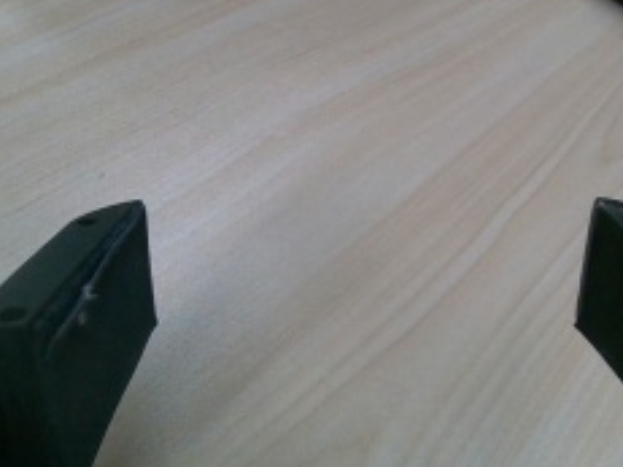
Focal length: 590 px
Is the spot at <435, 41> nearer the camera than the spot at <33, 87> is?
No
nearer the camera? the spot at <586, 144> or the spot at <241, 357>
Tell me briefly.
The spot at <241, 357> sits closer.
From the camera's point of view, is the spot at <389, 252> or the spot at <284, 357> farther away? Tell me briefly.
The spot at <389, 252> is further.
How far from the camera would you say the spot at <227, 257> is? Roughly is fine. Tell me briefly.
0.15 m from the camera.
